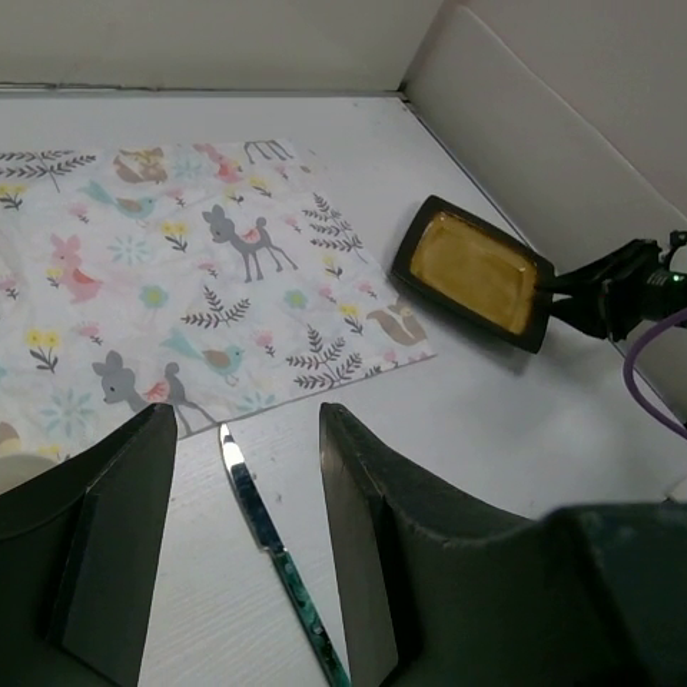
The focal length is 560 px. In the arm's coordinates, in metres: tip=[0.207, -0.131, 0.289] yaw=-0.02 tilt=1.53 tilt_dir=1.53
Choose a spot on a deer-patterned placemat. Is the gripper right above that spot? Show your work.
Deer-patterned placemat: at (6, 301)
Spot straight below the gripper: (116, 618)
Error right in the image ≈ -0.127 m
Error up in the image ≈ 0.236 m
Image right, in the arm's axes = (cos(yaw), sin(yaw)) = (cos(-0.02), sin(-0.02)) = (1.000, -0.020)
Image up, in the arm's axes = (-sin(yaw), cos(yaw)) = (0.020, 1.000)
Move = error right × image right + error up × image up = -0.127 × (1.000, -0.020) + 0.236 × (0.020, 1.000) = (-0.122, 0.239) m
Goal = tip + move = (0.207, -0.131) + (-0.122, 0.239) = (0.085, 0.108) m
Distance to move = √((-0.122)² + 0.239²) = 0.268 m
Lined up (within 0.02 m)? 0.268 ≥ 0.02, so no
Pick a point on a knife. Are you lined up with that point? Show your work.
Knife: at (259, 523)
Spot straight below the gripper: (116, 618)
Error right in the image ≈ 0.098 m
Error up in the image ≈ 0.074 m
Image right, in the arm's axes = (cos(yaw), sin(yaw)) = (cos(-0.02), sin(-0.02)) = (1.000, -0.020)
Image up, in the arm's axes = (-sin(yaw), cos(yaw)) = (0.020, 1.000)
Move = error right × image right + error up × image up = 0.098 × (1.000, -0.020) + 0.074 × (0.020, 1.000) = (0.099, 0.072) m
Goal = tip + move = (0.207, -0.131) + (0.099, 0.072) = (0.306, -0.059) m
Distance to move = √(0.099² + 0.072²) = 0.122 m
Lined up (within 0.02 m)? 0.122 ≥ 0.02, so no
